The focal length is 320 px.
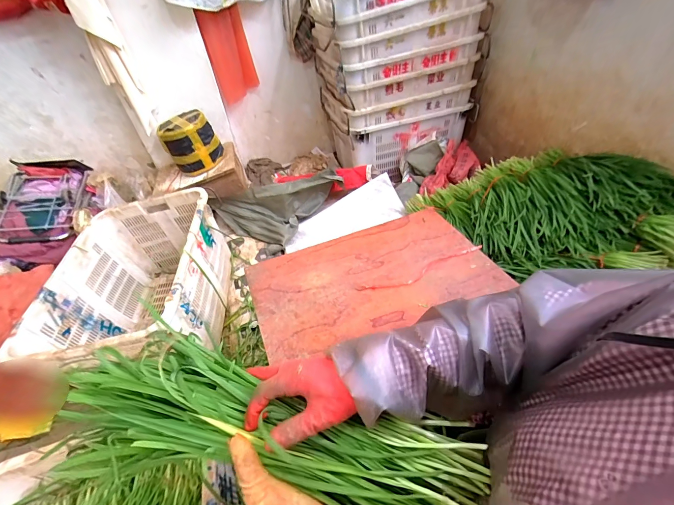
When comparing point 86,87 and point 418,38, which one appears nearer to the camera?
point 418,38

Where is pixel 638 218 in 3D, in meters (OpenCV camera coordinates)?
(0.882, -0.100, 0.936)

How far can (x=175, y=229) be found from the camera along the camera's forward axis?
4.541ft

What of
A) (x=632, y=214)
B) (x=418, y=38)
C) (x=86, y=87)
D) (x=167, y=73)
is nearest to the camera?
(x=632, y=214)

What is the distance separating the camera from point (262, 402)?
34.1 cm

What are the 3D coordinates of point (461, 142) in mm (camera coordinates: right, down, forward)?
(641, -566, 1651)

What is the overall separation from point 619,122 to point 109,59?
1.919 meters

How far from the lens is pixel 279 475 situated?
1.095 feet

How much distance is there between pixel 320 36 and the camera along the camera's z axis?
1379mm

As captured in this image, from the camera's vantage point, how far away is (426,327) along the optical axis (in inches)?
14.35

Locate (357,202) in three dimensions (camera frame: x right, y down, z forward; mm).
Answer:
(93, -229, 1470)

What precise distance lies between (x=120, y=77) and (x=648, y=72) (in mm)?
1901

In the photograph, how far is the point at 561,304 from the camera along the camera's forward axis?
32.5 cm

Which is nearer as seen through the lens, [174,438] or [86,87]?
[174,438]

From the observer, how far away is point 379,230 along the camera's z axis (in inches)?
37.35

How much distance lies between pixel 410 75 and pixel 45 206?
1.731 m

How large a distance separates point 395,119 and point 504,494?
1.521 meters

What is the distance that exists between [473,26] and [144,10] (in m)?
1.357

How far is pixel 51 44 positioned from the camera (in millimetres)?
1475

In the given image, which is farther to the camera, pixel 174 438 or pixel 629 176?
pixel 629 176

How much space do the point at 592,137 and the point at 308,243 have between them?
3.835ft

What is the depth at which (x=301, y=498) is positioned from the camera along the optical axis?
0.331 meters

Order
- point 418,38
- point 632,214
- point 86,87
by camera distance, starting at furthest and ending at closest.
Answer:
point 86,87
point 418,38
point 632,214
